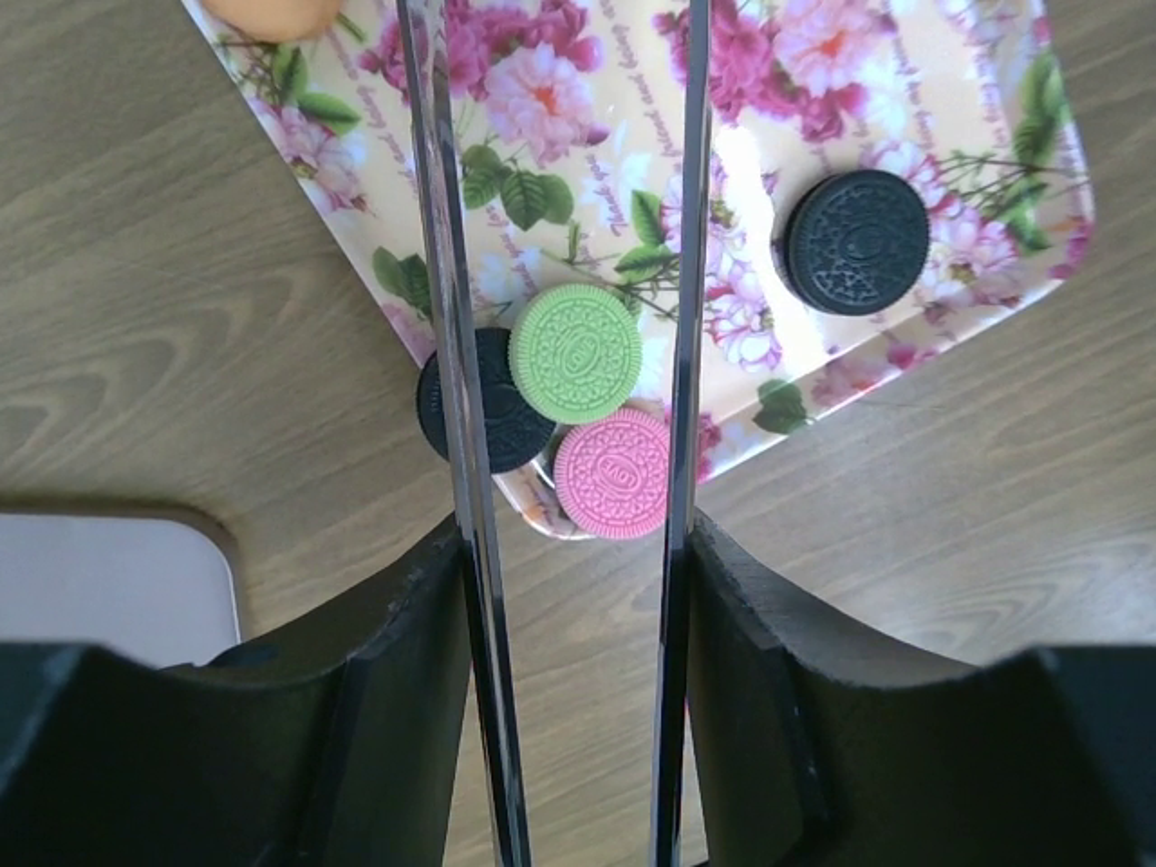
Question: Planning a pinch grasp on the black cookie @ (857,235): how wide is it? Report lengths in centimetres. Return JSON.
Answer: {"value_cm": 4.8}

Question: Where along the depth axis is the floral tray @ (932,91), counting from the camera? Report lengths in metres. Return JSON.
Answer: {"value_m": 0.224}

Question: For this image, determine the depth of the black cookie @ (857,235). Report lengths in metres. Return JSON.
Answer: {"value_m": 0.222}

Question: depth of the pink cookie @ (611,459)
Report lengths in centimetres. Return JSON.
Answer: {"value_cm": 23.8}

